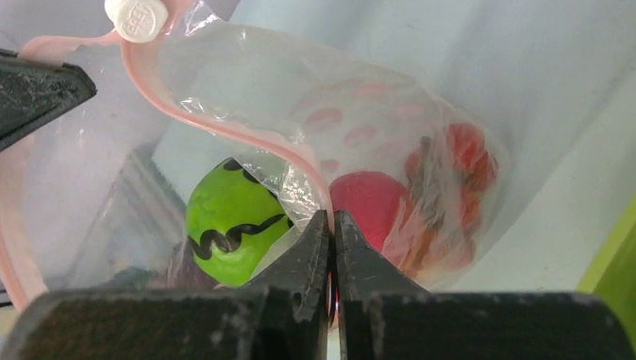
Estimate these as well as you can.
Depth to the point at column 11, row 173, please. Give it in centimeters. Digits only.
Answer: 18.2
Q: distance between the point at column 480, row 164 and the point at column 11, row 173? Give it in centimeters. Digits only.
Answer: 32.2
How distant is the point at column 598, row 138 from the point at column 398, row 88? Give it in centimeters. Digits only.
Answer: 18.1
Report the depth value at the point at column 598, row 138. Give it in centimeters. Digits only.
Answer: 31.1
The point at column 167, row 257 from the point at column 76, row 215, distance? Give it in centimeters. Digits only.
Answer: 21.9
